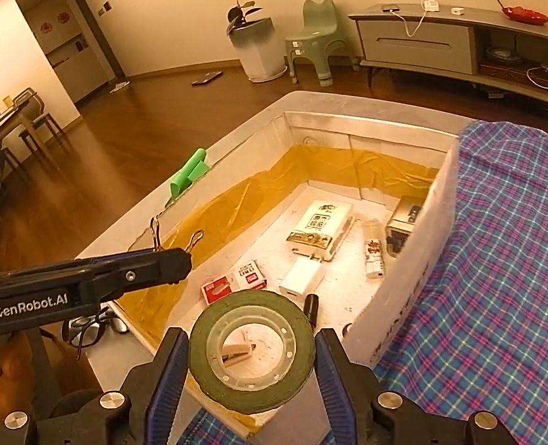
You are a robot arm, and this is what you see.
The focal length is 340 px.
Query: What's the depth of the small green chair located at (319, 35) in this frame? (in feet)
Result: 5.8 ft
Query: Please determine how far apart point (396, 8) and the small green chair located at (319, 35) are. (in feet)
Result: 1.7 ft
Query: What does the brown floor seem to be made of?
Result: Wood or wood-look planks
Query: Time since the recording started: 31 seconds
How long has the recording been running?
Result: It has been running for 31 seconds.
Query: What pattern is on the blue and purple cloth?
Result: A plaid check pattern
Query: Point (365, 81) is further than point (156, 307) by how much? (in feet)
Result: 5.0 ft
Query: From where this photo was taken, how far away is point (478, 32)? (in feet)
Result: 3.7 ft
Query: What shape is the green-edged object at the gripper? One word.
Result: Round
